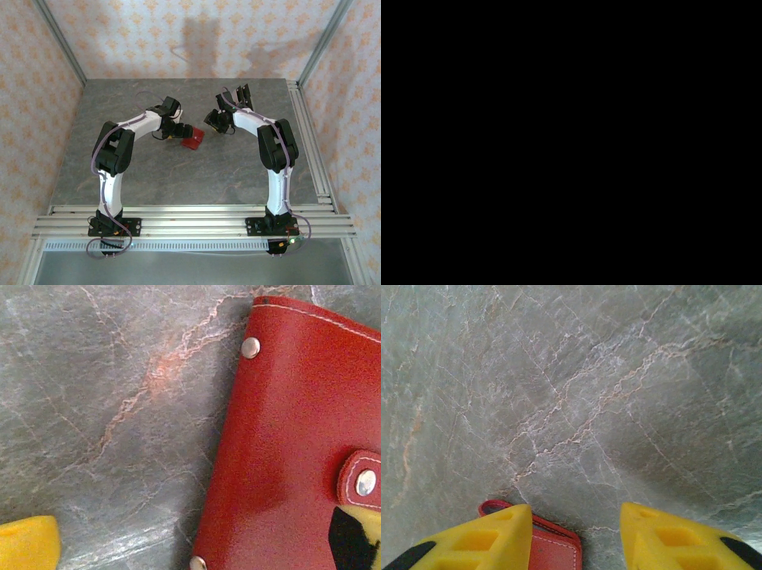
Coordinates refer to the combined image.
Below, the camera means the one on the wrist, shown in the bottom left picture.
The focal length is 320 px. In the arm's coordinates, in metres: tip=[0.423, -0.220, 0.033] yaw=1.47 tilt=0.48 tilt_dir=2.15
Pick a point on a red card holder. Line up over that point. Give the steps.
Red card holder: at (304, 443)
Going straight down, the gripper lands at: (174, 496)
Error right in the picture ≈ 0.039 m
Error up in the picture ≈ 0.019 m
Picture right, in the arm's axes = (cos(yaw), sin(yaw)) = (cos(1.47), sin(1.47)) = (0.101, 0.995)
Picture up, in the arm's axes = (-sin(yaw), cos(yaw)) = (-0.995, 0.101)
Move = error right · picture right + error up · picture up = 0.039 · (0.101, 0.995) + 0.019 · (-0.995, 0.101) = (-0.015, 0.041) m
Target = tip + move = (0.423, -0.220) + (-0.015, 0.041) = (0.408, -0.179) m
Length of the move = √((-0.015)² + 0.041²) = 0.044 m
Already lined up (within 0.02 m)? 0.044 ≥ 0.02, so no
